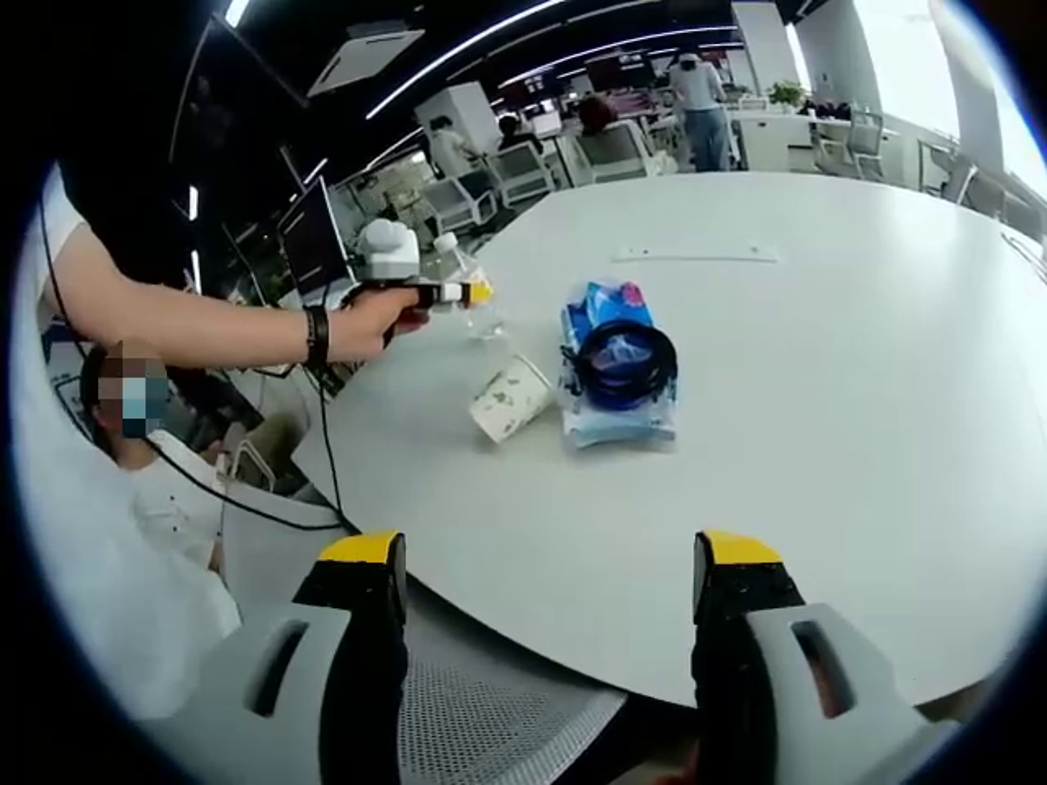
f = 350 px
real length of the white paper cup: 3.3 inches
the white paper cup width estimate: 2.3 inches
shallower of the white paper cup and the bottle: the white paper cup
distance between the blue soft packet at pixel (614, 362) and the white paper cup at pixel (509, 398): 4.4 inches
